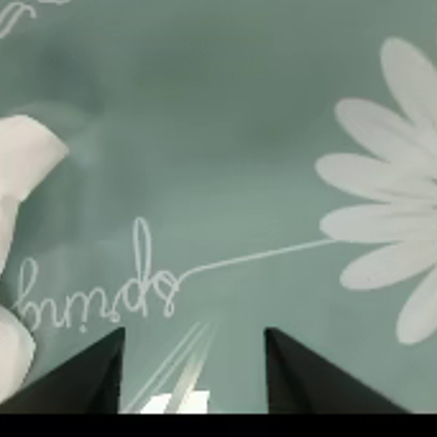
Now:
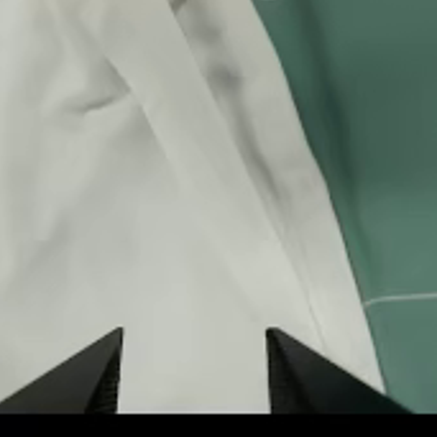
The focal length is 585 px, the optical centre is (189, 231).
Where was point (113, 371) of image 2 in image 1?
on the gripper
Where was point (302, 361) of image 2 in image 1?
on the gripper
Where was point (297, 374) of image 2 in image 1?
on the gripper
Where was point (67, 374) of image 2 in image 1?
on the gripper
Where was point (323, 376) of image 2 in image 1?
on the gripper
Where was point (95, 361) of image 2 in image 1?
on the gripper
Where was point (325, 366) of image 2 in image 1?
on the gripper
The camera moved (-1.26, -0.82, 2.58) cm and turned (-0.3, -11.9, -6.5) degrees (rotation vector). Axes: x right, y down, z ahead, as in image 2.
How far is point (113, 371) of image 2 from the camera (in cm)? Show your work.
Match in image 1: it moves with the camera, so can't triangulate
Depth by eye ~ 17.6 cm
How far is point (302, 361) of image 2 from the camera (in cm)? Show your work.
Match in image 1: it moves with the camera, so can't triangulate
Depth by eye ~ 16.4 cm
